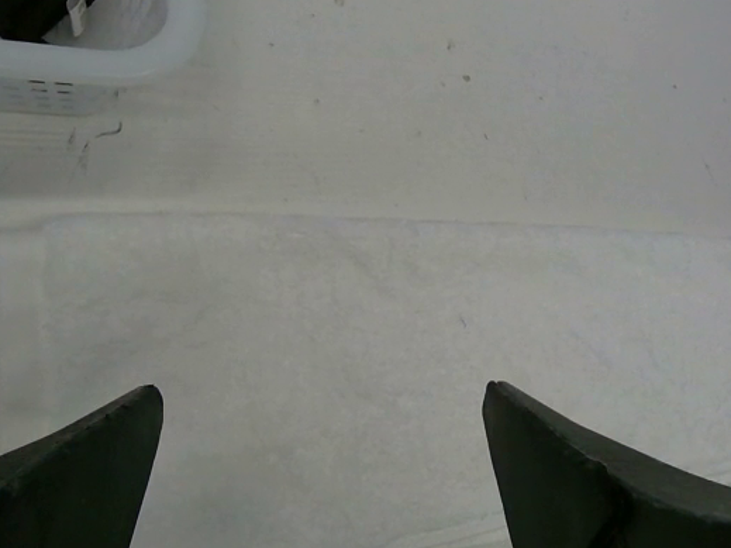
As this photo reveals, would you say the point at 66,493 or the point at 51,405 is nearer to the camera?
the point at 66,493

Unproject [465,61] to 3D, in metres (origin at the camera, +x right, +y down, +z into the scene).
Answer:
(0.075, -0.160, 0.421)

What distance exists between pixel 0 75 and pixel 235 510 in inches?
8.45

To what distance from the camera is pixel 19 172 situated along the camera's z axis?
0.272 meters

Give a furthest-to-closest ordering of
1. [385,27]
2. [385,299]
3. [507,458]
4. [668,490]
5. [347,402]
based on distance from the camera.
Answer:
[385,27] → [385,299] → [347,402] → [507,458] → [668,490]

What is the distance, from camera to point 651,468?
0.287ft

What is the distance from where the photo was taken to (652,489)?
0.077 m

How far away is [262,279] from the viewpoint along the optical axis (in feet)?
1.008

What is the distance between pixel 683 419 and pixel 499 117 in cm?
28.2

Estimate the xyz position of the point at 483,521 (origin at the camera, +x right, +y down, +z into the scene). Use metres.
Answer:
(0.074, 0.156, 0.339)

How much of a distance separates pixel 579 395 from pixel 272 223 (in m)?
0.252

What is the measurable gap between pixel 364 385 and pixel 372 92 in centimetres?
19.7

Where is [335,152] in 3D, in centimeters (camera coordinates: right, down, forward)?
(-1.9, -7.7, 35.5)

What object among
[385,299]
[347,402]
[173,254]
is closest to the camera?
[173,254]

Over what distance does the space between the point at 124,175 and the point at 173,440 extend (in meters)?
0.143

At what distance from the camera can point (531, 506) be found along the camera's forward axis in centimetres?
11.1

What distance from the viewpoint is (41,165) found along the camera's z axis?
0.912 feet

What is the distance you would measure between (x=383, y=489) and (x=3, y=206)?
0.250 metres

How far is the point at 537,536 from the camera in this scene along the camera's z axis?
4.22 inches

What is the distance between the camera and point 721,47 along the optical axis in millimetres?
583

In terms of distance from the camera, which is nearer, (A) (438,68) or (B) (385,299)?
(B) (385,299)

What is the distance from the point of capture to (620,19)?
20.39 inches

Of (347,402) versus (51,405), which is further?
(347,402)
